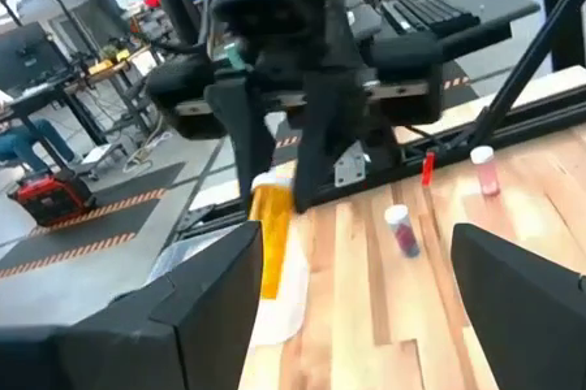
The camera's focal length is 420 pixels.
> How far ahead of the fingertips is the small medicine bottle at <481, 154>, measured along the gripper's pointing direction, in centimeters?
39.3 cm
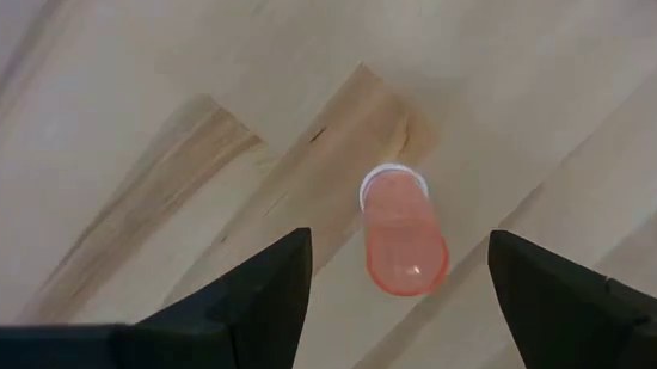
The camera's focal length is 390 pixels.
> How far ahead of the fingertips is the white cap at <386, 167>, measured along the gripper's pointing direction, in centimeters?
5.3 cm
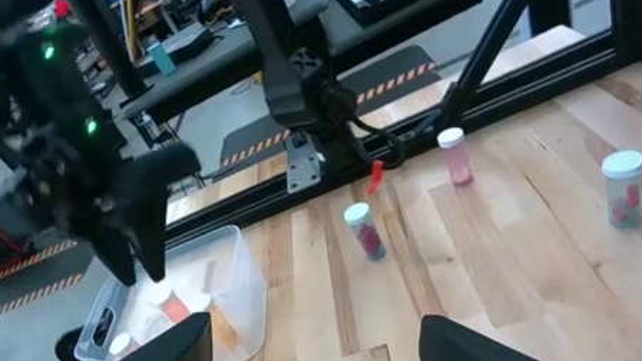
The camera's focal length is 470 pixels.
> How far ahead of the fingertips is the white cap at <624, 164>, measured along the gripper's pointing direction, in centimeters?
26.0 cm
